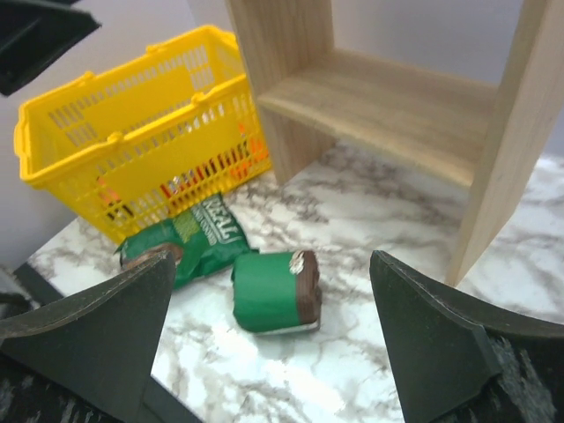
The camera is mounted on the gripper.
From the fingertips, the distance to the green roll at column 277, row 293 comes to 32.5 cm.
